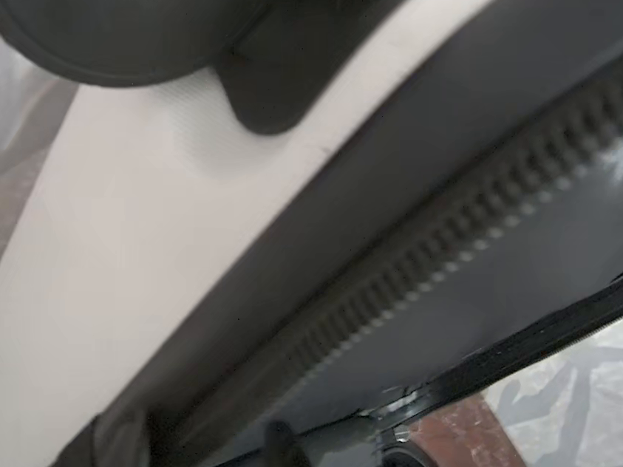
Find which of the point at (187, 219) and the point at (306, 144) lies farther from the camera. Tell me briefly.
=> The point at (187, 219), by depth.
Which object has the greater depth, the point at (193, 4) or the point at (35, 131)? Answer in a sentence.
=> The point at (35, 131) is further.
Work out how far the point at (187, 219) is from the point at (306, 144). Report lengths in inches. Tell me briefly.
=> About 1.4 in.
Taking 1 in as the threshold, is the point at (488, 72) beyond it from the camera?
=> Yes
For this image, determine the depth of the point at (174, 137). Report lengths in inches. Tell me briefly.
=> 4.3 in from the camera.
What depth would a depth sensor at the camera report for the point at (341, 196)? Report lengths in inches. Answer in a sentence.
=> The point at (341, 196) sits about 2.9 in away.
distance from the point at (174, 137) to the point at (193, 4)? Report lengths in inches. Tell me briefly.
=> Looks like 1.4 in.
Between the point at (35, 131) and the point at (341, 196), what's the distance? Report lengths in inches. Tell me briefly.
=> Just about 7.2 in.
